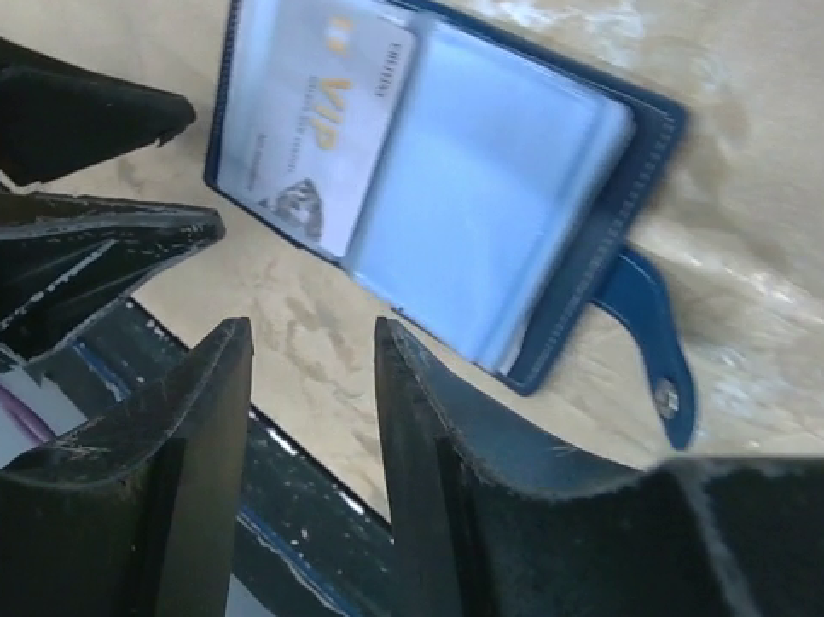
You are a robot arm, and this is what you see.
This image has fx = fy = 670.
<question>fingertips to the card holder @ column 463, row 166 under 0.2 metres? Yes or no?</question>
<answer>yes</answer>
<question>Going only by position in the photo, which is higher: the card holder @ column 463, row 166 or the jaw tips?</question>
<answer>the card holder @ column 463, row 166</answer>
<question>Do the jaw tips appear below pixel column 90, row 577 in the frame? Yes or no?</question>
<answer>no</answer>
